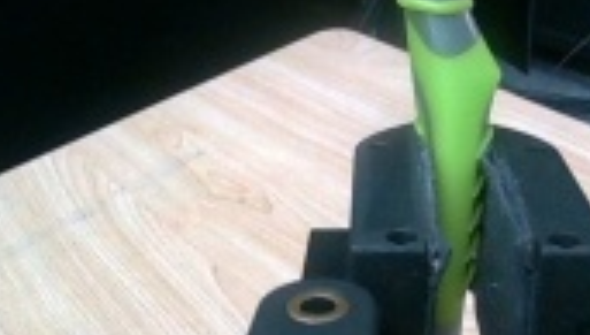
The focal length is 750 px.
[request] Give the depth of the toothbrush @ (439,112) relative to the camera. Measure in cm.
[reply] 9.5 centimetres
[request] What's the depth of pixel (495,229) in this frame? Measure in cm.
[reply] 8.9 centimetres
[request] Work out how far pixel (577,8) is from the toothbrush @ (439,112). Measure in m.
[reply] 1.467 metres
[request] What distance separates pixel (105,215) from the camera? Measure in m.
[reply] 0.454 metres
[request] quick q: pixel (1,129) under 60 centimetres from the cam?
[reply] no
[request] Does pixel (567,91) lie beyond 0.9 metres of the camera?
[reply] yes
